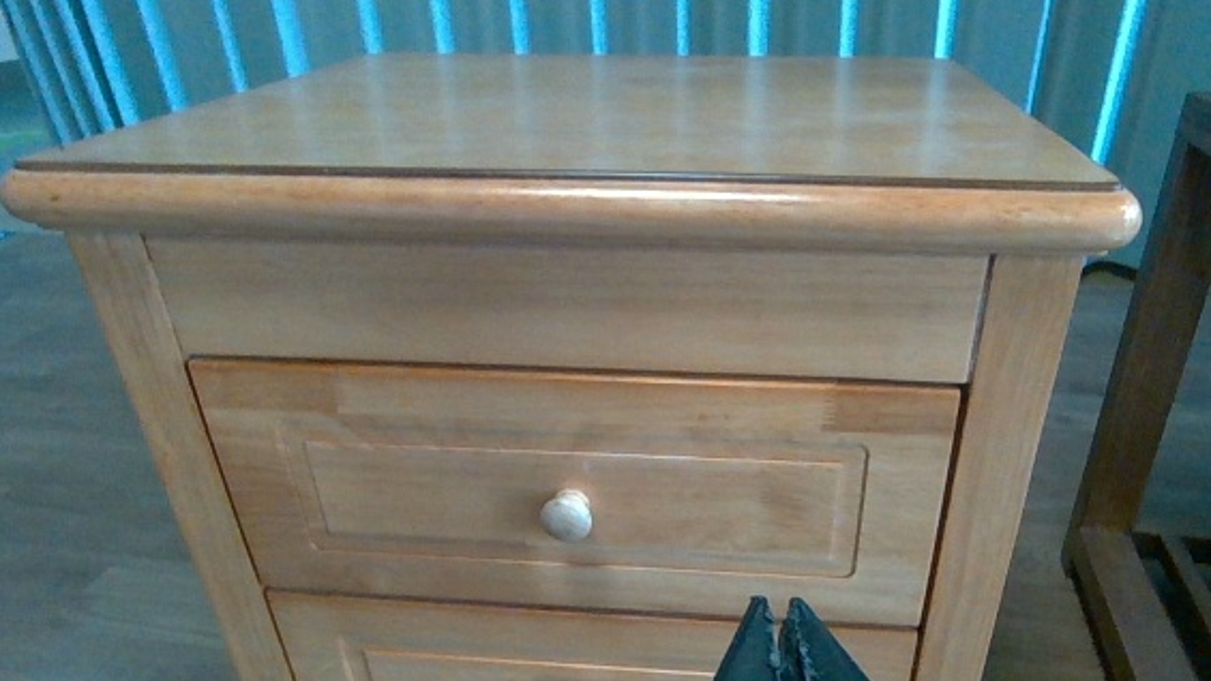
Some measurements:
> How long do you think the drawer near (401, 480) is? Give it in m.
0.368
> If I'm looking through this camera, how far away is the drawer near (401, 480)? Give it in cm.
43.7
